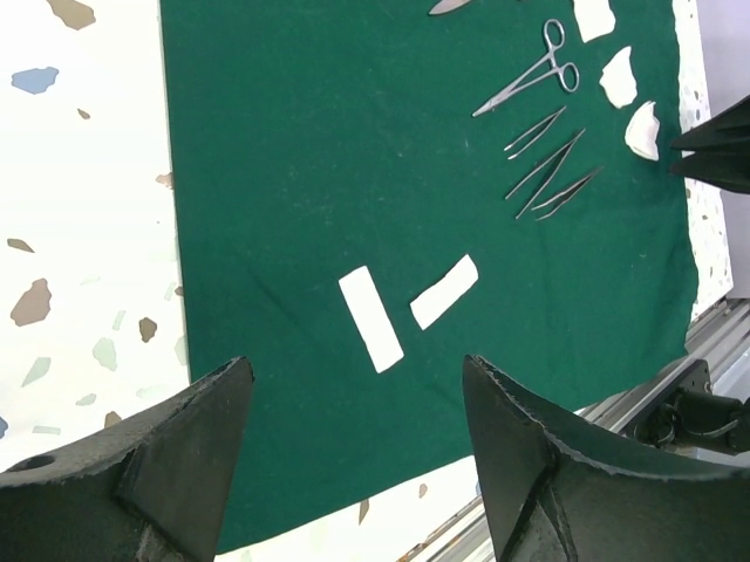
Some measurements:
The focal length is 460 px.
the cloth at pixel (332,155) left/right of gripper	Left
the scissors at pixel (556,69) side relative to gripper (left/right)	Right
forward gap from the jaw tips along the gripper's pointing direction to the strip at pixel (358,287)	11.9 cm
TCP approach distance the cloth at pixel (332,155)	17.6 cm
